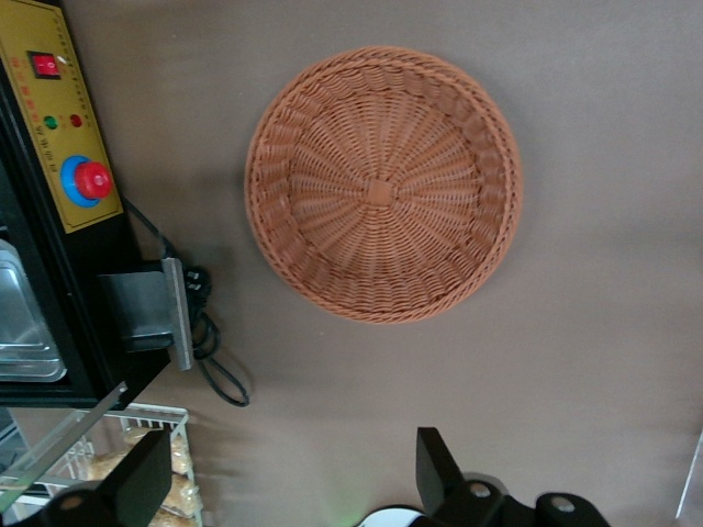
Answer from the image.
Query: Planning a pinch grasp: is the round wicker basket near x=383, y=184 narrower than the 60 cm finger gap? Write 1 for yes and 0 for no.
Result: 1
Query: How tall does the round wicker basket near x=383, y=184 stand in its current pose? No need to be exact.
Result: approximately 6 cm
